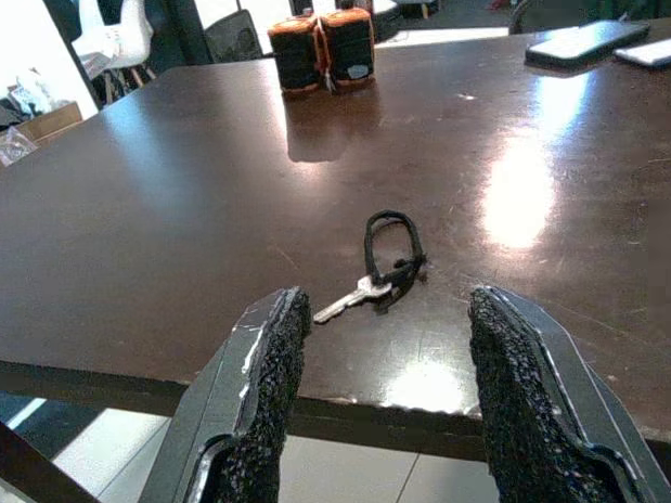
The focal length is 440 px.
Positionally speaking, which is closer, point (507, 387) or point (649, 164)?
point (507, 387)

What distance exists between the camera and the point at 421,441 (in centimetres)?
21.9

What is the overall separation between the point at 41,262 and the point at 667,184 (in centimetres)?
49.0

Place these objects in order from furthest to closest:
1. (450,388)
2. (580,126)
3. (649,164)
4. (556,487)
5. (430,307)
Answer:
(580,126) > (649,164) > (430,307) > (450,388) > (556,487)

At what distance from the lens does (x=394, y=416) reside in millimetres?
218

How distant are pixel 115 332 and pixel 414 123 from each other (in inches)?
14.22

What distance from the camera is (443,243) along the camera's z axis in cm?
31.1

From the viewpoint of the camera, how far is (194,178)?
47.0 centimetres

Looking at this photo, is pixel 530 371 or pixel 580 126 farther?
pixel 580 126

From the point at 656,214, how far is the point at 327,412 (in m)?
0.251

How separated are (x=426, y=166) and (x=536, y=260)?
0.157 meters

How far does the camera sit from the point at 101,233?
404 mm

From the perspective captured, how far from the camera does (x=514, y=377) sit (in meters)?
0.080

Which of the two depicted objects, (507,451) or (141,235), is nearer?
(507,451)

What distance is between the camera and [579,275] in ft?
0.866

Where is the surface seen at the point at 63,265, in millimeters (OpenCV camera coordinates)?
(-222, 11, 372)

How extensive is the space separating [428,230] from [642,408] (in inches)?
6.63

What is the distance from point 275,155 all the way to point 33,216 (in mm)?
250

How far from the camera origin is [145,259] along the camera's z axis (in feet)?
1.173

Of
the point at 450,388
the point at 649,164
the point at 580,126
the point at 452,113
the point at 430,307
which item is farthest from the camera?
the point at 452,113

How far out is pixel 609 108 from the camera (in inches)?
17.45

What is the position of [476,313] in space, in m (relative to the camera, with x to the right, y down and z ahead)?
(0.033, 0.015, 0.106)

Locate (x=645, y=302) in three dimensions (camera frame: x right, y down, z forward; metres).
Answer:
(0.166, 0.028, 0.240)
